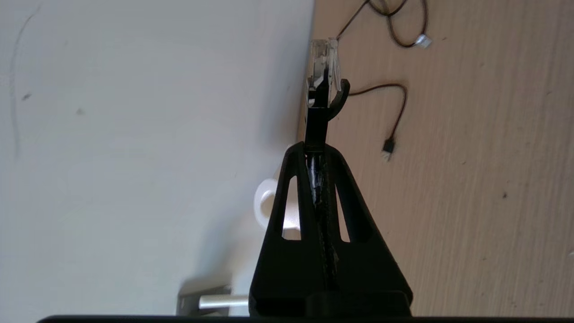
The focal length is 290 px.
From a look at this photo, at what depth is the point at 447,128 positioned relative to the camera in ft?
1.15

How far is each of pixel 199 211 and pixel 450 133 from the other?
36.3 centimetres

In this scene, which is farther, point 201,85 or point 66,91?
point 201,85

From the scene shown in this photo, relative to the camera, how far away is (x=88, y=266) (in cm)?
36.4

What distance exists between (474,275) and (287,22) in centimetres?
46.6

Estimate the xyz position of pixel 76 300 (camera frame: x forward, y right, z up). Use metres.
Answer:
(0.360, -0.264, -0.169)

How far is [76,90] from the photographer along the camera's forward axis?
0.34 metres

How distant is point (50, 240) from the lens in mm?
339

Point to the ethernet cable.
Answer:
[426, 19]

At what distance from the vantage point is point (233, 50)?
45.4cm

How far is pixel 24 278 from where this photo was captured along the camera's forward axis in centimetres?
32.8

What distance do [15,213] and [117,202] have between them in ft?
0.32

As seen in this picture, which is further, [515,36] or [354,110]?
[354,110]

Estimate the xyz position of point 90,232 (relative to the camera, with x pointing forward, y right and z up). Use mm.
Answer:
(363, -247, -85)

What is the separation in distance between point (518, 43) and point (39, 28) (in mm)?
511

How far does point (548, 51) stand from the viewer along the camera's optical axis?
0.28 m

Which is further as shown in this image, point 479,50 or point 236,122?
point 236,122

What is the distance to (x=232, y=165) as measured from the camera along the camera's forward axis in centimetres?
47.4
